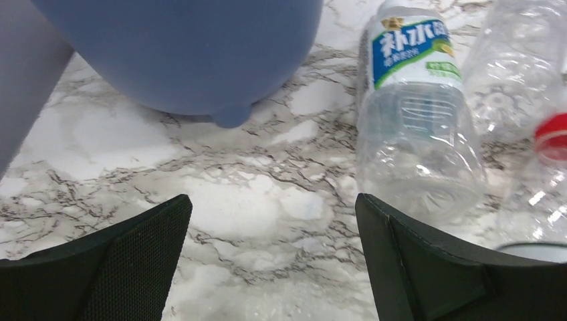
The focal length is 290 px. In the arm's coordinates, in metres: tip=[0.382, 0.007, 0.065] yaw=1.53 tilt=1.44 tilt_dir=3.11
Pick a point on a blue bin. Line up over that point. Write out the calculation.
Blue bin: pixel (195, 56)
Going straight down, the gripper lands at: (281, 236)
Error right in the picture ≈ -0.046 m
Error up in the picture ≈ 0.085 m
Picture right, in the arm's axes = (cos(yaw), sin(yaw)) = (cos(1.53), sin(1.53)) = (0.041, 0.999)
Picture up, in the arm's axes = (-sin(yaw), cos(yaw)) = (-0.999, 0.041)
Move = error right × picture right + error up × picture up = -0.046 × (0.041, 0.999) + 0.085 × (-0.999, 0.041) = (-0.087, -0.042) m
Goal = tip + move = (0.382, 0.007) + (-0.087, -0.042) = (0.295, -0.035) m
Length of the move = √((-0.087)² + (-0.042)²) = 0.097 m
Lined up before moving (within 0.02 m)? 0.097 ≥ 0.02, so no
